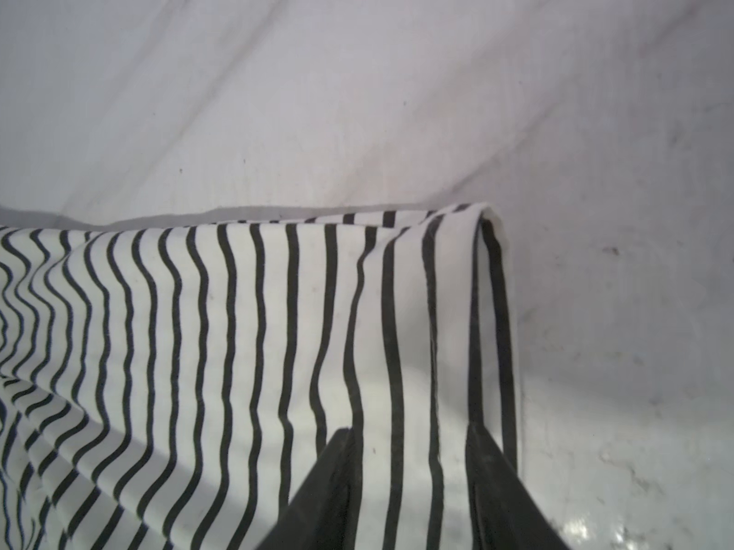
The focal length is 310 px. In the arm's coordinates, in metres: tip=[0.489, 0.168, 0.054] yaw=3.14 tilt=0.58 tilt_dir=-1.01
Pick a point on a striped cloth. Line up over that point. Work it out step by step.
Striped cloth: pixel (178, 360)
Where the gripper would land: (426, 408)
Offset right in the picture ≈ -0.139 m
Offset up in the picture ≈ 0.006 m
Picture right, in the arm's axes = (cos(yaw), sin(yaw)) = (cos(3.14), sin(3.14)) = (-1.000, 0.002)
Picture up, in the arm's axes = (-sin(yaw), cos(yaw)) = (-0.002, -1.000)
Move = offset right × picture right + offset up × picture up = -0.139 × (-1.000, 0.002) + 0.006 × (-0.002, -1.000) = (0.139, -0.006) m
Goal = tip + move = (0.489, 0.168) + (0.139, -0.006) = (0.628, 0.162) m
Distance to move = √(0.139² + (-0.006)²) = 0.139 m
Lined up before the move (within 0.02 m)? 0.139 ≥ 0.02, so no
